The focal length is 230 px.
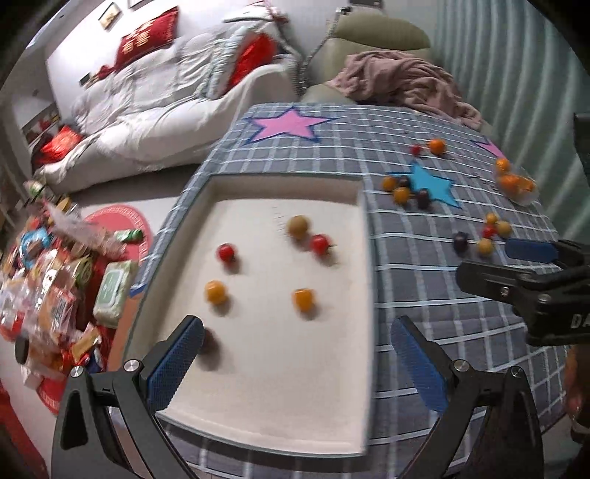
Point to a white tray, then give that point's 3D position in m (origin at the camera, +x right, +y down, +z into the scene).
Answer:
[288, 186], at (-0.012, -0.086, 0.291)

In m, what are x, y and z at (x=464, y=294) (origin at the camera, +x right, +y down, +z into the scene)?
(0.187, 0.047, 0.202)

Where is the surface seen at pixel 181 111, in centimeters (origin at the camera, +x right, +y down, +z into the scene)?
(-60.8, -74.0, 91.0)

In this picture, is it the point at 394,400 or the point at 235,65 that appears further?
the point at 235,65

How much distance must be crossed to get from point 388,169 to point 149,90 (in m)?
1.90

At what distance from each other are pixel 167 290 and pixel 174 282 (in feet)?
0.04

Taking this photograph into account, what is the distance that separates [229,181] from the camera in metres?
0.30

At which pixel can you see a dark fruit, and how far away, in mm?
[209,341], 187 mm

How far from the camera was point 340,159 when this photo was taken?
35.6cm

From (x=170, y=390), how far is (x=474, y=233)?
363mm

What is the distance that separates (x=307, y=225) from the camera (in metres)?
0.24

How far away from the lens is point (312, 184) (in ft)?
0.94

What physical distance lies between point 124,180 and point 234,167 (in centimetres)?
170.4

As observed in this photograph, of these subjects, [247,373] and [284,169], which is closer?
[247,373]

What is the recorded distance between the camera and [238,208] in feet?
0.95

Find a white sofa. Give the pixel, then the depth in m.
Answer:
(148, 111), 1.116 m

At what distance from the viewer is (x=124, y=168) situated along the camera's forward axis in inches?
43.84

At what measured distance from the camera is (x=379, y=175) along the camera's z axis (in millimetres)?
326

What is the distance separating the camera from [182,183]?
48.94 inches

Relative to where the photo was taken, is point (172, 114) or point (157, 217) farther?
point (157, 217)
